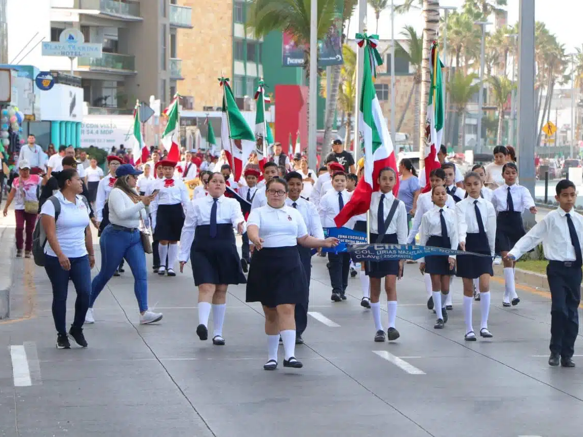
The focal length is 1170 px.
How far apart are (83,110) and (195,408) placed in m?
54.7

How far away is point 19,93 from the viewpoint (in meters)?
40.0

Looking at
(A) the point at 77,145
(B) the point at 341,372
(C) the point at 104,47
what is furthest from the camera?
(C) the point at 104,47

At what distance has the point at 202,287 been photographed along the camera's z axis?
11.6 m

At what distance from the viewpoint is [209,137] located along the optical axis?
4126 centimetres

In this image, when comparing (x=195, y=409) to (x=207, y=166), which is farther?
(x=207, y=166)

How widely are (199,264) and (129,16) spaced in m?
63.1

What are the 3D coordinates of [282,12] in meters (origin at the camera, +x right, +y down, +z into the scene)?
(-0.30, -6.70, 37.88)

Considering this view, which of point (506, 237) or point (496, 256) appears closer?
point (496, 256)

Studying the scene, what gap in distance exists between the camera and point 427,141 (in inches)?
756

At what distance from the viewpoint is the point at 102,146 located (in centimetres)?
5831

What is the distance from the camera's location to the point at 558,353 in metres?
10.4

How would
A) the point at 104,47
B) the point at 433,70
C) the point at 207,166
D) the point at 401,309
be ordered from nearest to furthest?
the point at 401,309
the point at 433,70
the point at 207,166
the point at 104,47

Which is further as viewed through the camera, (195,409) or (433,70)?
(433,70)

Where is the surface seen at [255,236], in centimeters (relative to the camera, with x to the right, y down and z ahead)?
(-31, 15, 996)

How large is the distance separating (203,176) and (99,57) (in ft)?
139

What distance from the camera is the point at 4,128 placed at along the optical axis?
34.3 metres

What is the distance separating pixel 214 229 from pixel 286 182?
944mm

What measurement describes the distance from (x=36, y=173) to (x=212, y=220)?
9.17m

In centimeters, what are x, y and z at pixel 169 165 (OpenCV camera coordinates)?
(-185, -81, 1770)

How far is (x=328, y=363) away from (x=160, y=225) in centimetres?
778

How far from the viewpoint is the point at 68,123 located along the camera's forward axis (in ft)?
175

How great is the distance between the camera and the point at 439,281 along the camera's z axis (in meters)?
12.6
